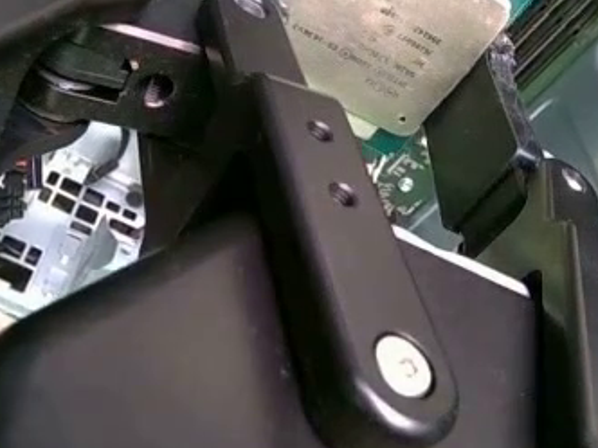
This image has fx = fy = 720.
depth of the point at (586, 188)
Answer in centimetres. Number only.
12.5
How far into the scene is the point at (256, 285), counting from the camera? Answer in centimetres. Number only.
7.7
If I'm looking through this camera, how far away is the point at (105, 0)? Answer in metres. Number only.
0.096
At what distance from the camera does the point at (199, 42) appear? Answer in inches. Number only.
4.3
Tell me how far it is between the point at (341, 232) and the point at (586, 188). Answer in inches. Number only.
2.6
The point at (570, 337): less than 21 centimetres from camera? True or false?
True
